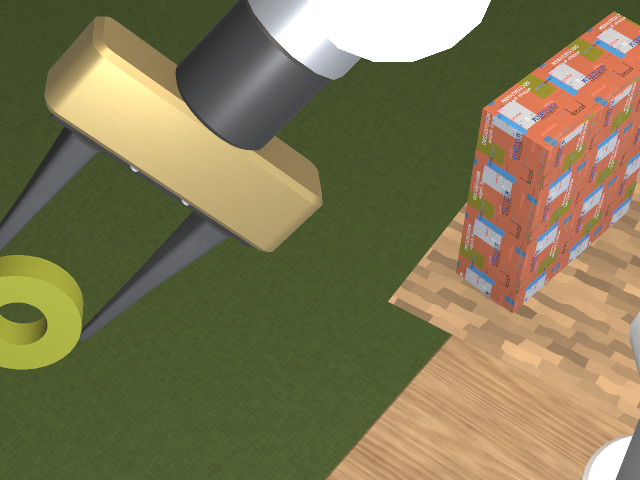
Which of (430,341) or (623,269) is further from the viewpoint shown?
(430,341)

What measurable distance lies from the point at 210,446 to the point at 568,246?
31.95 inches

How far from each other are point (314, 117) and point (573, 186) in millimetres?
1220

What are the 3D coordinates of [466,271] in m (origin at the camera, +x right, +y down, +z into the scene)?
(0.128, 0.027, 1.085)

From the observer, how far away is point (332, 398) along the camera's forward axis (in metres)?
1.804

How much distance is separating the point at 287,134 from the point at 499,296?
113.9cm

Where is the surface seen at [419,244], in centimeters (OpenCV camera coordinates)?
(16.0, 0.7, 200.3)

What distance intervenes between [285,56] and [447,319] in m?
0.506

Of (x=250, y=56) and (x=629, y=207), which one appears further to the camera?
(x=629, y=207)

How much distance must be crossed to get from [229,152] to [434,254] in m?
0.498

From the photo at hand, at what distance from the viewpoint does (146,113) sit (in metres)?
0.623

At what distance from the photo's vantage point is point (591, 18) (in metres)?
2.395

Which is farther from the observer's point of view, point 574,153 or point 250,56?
point 574,153

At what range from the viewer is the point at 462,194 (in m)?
2.079

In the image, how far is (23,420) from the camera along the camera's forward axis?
5.796ft

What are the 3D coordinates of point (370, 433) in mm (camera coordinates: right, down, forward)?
(40, 154, 988)

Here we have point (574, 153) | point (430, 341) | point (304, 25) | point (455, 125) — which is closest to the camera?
point (304, 25)

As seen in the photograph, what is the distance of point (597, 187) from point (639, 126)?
0.061 meters

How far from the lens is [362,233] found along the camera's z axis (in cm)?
201.6

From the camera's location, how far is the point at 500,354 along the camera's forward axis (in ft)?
3.417

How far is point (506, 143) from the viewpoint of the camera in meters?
0.953

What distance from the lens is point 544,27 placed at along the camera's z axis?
2.374 metres

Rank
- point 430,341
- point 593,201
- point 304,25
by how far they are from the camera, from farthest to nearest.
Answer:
point 430,341 → point 593,201 → point 304,25
